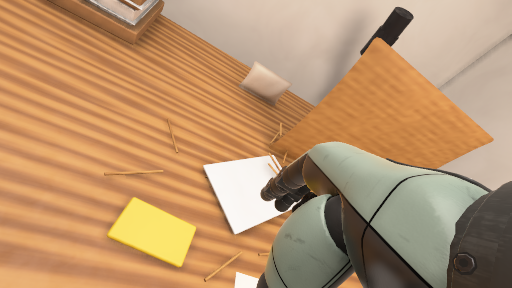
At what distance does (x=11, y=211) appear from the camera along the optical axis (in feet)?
1.233

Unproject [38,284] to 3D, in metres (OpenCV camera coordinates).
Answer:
(-0.316, 0.204, 0.344)

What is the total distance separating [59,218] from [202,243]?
0.862 ft

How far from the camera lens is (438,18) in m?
1.530

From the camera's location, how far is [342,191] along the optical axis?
0.084 metres

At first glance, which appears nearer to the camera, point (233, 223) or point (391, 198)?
point (391, 198)

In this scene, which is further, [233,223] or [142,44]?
[142,44]

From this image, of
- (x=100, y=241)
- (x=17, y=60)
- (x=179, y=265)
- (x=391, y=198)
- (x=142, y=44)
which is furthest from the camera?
(x=142, y=44)

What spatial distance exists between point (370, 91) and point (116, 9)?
82.5 cm

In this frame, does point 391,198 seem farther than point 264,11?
No

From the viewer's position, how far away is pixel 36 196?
40.6 cm

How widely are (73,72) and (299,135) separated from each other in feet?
2.211

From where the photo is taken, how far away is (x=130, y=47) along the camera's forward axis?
79.5 centimetres

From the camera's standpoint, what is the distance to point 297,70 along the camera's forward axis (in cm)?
176.1

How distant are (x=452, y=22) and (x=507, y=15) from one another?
13.38 inches

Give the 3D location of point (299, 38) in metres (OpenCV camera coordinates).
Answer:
(0.294, -0.713, 1.597)

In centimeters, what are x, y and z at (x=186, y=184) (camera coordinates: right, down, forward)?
(-17.3, 10.1, 58.8)

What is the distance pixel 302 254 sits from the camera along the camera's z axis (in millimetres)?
84

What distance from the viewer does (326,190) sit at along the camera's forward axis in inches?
3.90

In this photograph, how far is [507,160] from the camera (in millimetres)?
1381

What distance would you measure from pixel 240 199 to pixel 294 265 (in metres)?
0.563

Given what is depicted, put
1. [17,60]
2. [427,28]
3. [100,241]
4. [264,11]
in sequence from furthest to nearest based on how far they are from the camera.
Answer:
[427,28], [264,11], [17,60], [100,241]

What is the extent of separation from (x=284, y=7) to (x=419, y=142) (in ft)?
3.667
